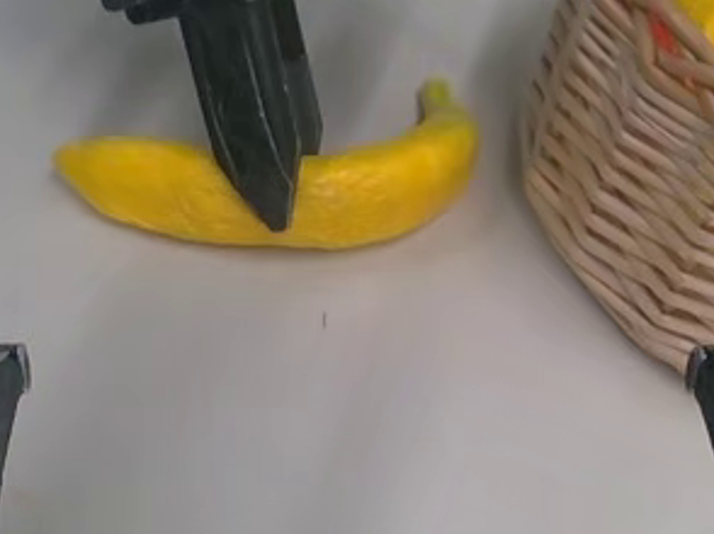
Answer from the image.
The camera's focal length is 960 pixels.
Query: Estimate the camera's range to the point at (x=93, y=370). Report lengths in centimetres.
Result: 28.2 cm or so.
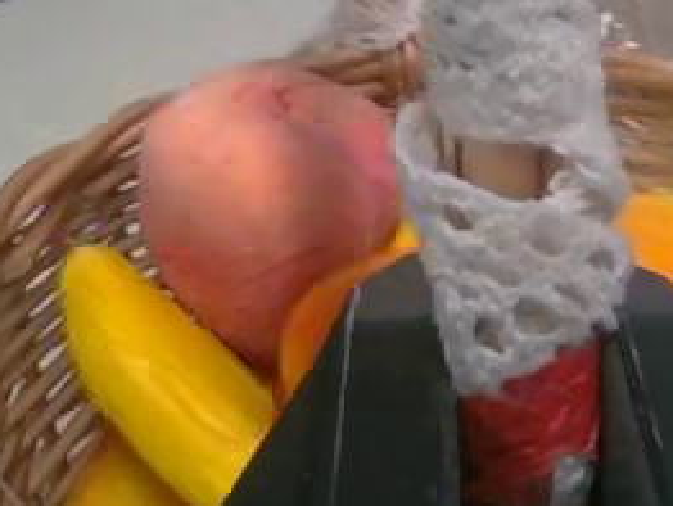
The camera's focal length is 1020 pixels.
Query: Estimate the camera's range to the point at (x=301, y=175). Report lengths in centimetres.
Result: 21.8 cm or so.
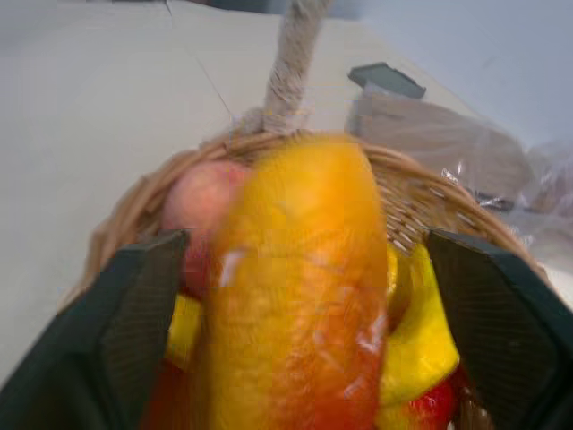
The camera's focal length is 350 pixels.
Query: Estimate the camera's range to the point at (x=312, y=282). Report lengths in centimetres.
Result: 8.9 cm or so.
